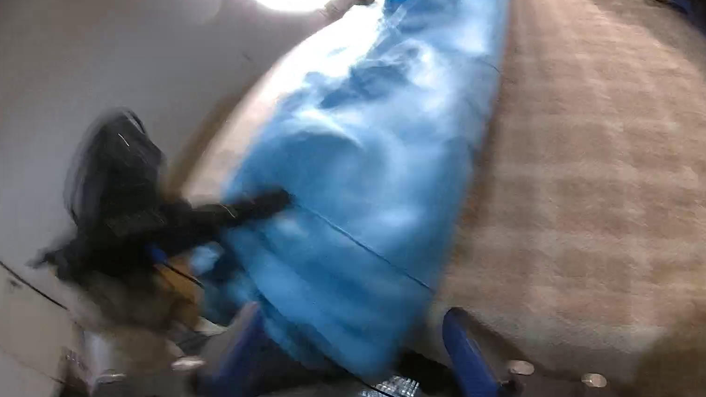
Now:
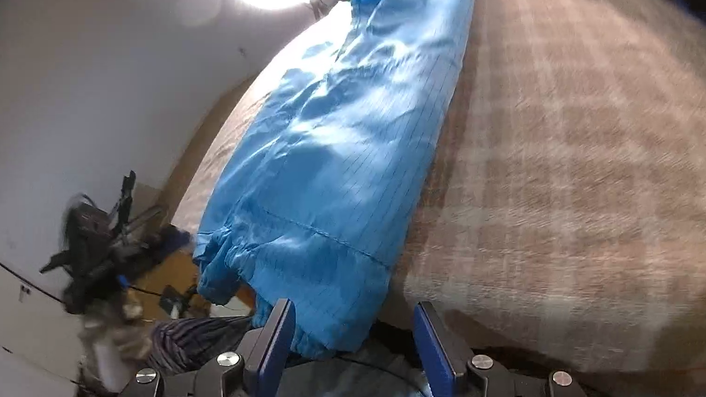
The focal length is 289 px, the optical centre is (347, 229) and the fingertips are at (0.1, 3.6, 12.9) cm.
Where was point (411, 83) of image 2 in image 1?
[445, 86]
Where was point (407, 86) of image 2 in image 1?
[441, 89]
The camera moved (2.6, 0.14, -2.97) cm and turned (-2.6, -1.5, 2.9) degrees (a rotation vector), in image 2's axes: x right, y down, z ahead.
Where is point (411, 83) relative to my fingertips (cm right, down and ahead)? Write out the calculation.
Same point in image 1: (445, 86)
Lens distortion: too large to triangulate
Estimated depth: about 18.1 cm
Right of the camera: about 4.5 cm
Down from the camera: about -10.3 cm
Offset = (right, down, depth) - fingertips = (4.5, -10.3, 18.1) - (0.1, 3.6, 12.9) = (4.4, -13.9, 5.2) cm
Between the fingers? no
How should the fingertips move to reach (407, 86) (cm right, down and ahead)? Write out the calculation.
Same point in image 1: (441, 89)
Lens distortion: too large to triangulate
Estimated depth: about 18.1 cm
Right of the camera: about 4.2 cm
Down from the camera: about -10.0 cm
Offset = (right, down, depth) - fingertips = (4.2, -10.0, 18.1) - (0.1, 3.6, 12.9) = (4.1, -13.6, 5.2) cm
Between the fingers? no
